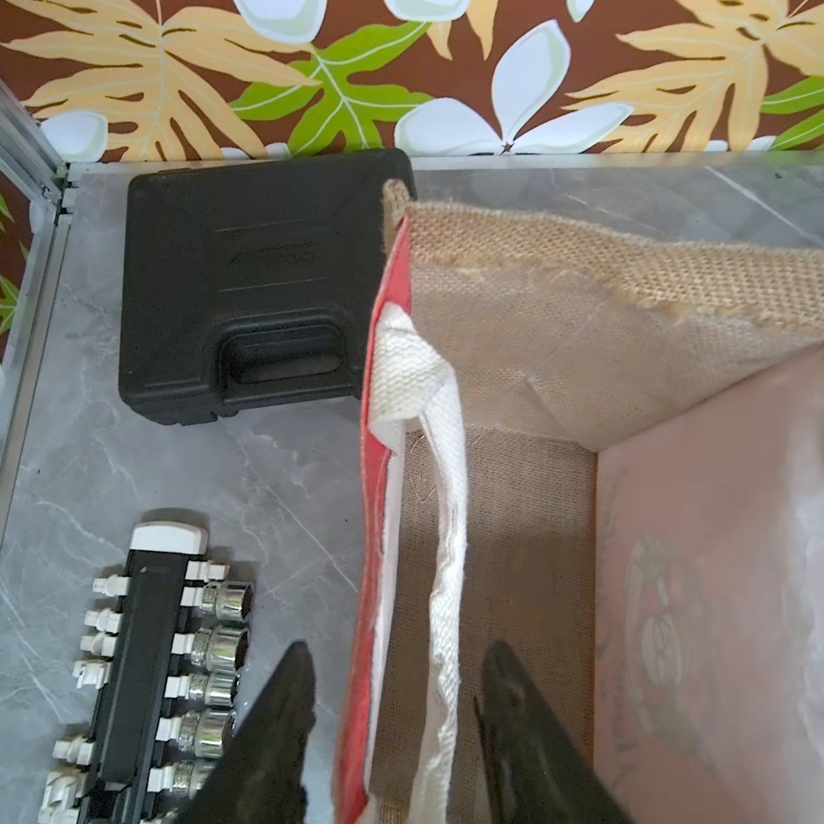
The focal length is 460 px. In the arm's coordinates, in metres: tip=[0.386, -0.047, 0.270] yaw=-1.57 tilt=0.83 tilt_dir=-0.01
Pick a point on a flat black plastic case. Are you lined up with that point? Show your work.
Flat black plastic case: pixel (252, 285)
Where the gripper would land if lowered straight down: (393, 649)
Error right in the picture ≈ -0.103 m
Error up in the picture ≈ 0.212 m
Picture right, in the arm's axes = (cos(yaw), sin(yaw)) = (cos(-1.57), sin(-1.57)) = (0.001, -1.000)
Picture up, in the arm's axes = (-sin(yaw), cos(yaw)) = (1.000, 0.001)
Move = error right * picture right + error up * picture up = -0.103 * (0.001, -1.000) + 0.212 * (1.000, 0.001) = (0.212, 0.103) m
New position = tip + move = (0.386, -0.047) + (0.212, 0.103) = (0.598, 0.056) m
Length of the move = sqrt(0.212^2 + 0.103^2) = 0.236 m
Lined up (within 0.02 m)? 0.236 >= 0.02, so no
